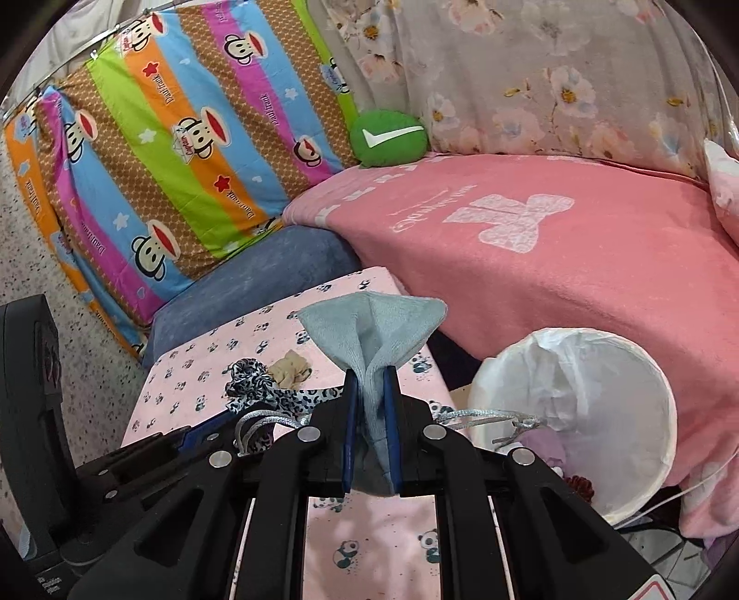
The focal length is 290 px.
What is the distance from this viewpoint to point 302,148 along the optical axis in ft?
3.358

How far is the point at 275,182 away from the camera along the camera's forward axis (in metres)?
1.017

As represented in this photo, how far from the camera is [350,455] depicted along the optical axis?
7.6cm

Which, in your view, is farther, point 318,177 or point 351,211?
point 318,177

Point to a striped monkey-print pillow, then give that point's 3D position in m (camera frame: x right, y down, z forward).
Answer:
[162,162], at (-0.718, -0.513, 0.689)

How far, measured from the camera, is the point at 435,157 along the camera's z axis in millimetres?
1086

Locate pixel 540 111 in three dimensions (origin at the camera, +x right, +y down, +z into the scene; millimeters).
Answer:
(547, -644, 634)

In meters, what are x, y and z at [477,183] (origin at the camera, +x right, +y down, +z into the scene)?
(0.290, -0.349, 0.688)

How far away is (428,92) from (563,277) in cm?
100.3

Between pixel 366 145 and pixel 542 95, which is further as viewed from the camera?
pixel 366 145

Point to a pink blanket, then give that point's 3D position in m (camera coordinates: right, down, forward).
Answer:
[554,259], at (0.276, -0.078, 0.362)

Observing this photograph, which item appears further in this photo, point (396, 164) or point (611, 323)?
point (396, 164)

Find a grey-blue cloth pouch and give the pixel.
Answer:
[374, 323]

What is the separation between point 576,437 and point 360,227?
67.3 centimetres

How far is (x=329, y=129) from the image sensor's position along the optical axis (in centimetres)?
107.2

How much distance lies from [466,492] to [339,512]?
0.246 meters

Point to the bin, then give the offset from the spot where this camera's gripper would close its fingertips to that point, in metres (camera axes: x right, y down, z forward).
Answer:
(601, 416), offset (0.345, 0.122, 0.176)

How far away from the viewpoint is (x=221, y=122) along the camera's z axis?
76.5 cm

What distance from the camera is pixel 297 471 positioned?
63 mm

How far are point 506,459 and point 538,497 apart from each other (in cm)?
1.8

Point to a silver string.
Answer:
[485, 416]

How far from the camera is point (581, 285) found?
0.310 metres
